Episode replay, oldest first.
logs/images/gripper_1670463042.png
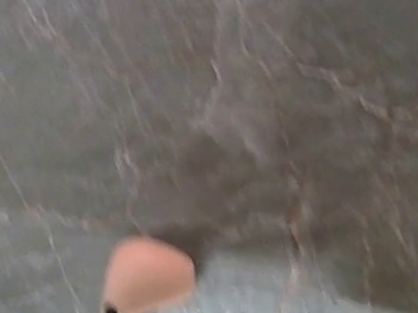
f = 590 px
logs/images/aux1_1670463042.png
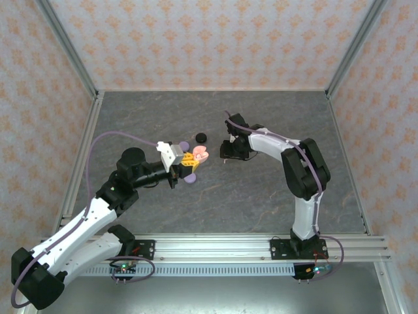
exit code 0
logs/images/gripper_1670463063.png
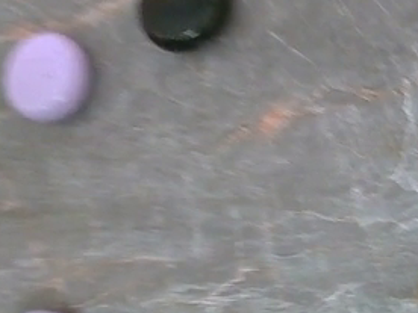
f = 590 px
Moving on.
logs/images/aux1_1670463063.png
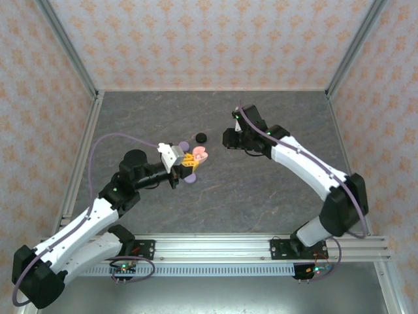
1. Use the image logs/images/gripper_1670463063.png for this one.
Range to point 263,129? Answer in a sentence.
It's roughly 285mm from the lens.
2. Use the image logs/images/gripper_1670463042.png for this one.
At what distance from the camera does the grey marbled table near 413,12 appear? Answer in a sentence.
It's 95mm away.
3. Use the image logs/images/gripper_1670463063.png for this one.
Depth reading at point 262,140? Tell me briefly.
Maybe 284mm.
